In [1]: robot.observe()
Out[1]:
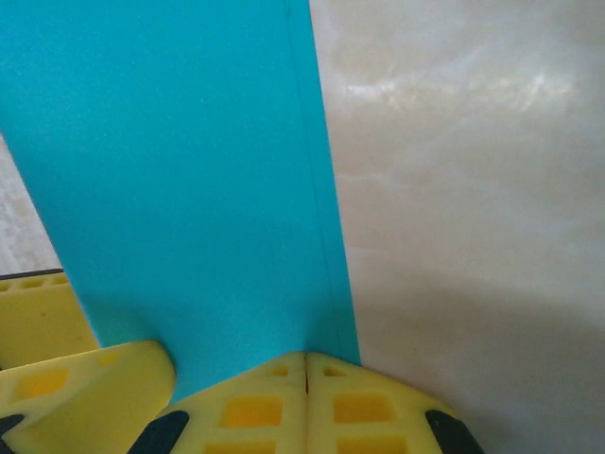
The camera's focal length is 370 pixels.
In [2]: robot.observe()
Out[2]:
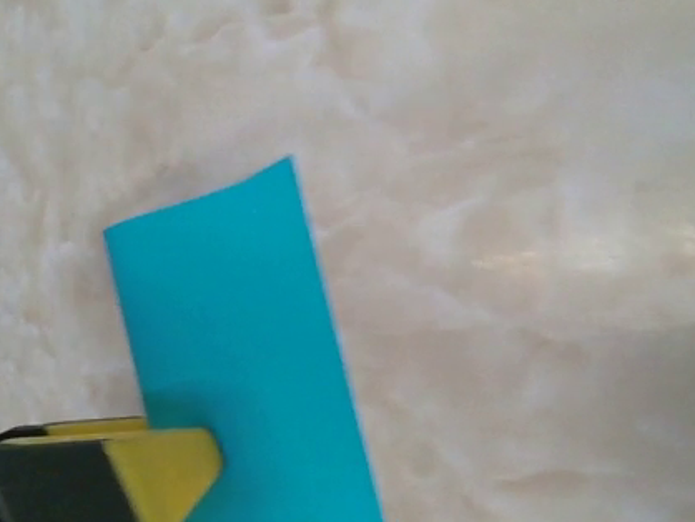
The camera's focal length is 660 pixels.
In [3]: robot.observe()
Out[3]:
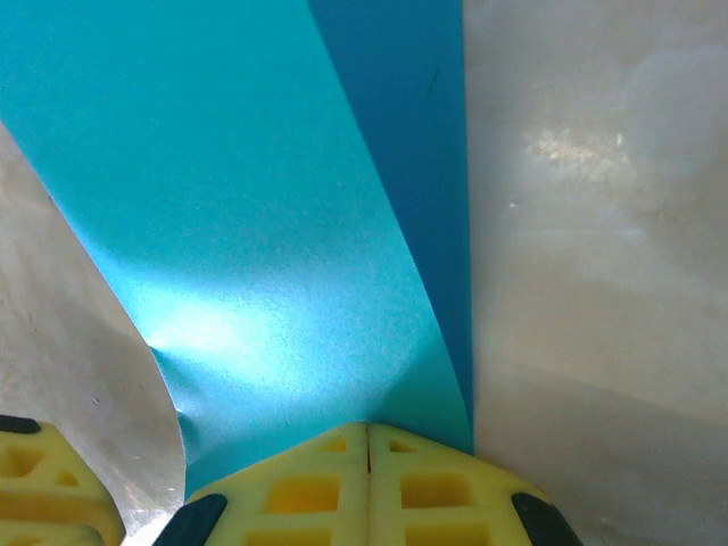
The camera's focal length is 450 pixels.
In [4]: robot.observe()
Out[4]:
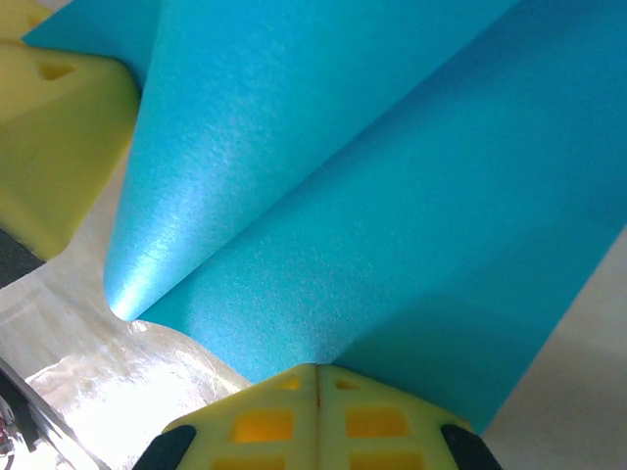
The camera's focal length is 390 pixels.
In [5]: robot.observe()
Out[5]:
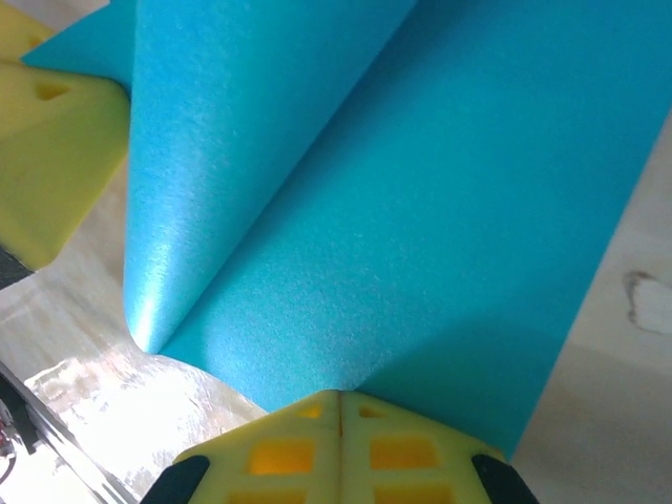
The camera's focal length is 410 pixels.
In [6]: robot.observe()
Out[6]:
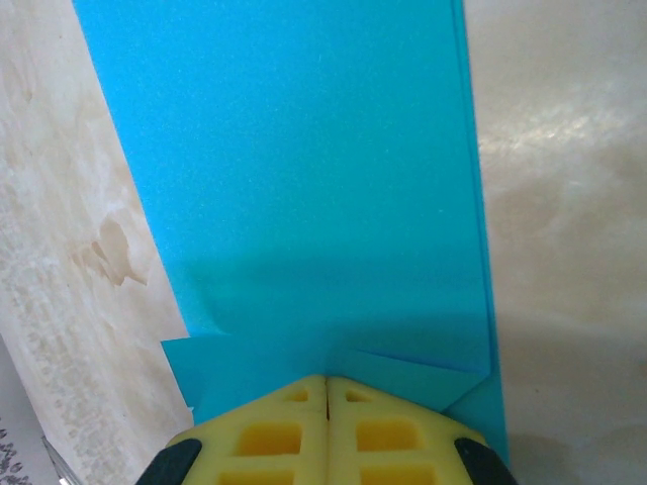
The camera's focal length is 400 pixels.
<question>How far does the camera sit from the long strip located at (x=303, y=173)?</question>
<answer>7.7 centimeters</answer>
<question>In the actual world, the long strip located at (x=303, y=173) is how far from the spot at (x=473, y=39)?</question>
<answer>3.7 centimeters</answer>
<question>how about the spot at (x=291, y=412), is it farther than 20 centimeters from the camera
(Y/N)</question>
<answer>N</answer>
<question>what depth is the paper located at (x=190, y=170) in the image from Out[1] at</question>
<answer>8.1 centimeters</answer>
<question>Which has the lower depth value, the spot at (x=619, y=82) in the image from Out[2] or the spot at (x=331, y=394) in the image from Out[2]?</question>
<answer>the spot at (x=619, y=82) in the image from Out[2]</answer>
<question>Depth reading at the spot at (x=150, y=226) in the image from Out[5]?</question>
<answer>8.1 centimeters</answer>
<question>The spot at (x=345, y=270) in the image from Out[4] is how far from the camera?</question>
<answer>7.8 centimeters</answer>
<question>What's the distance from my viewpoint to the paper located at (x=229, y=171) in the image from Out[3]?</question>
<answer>8.3 centimeters</answer>
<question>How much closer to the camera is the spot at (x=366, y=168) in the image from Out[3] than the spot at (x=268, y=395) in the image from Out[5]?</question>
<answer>3.8 centimeters</answer>
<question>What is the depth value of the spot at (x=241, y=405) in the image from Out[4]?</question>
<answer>7.1 centimeters</answer>
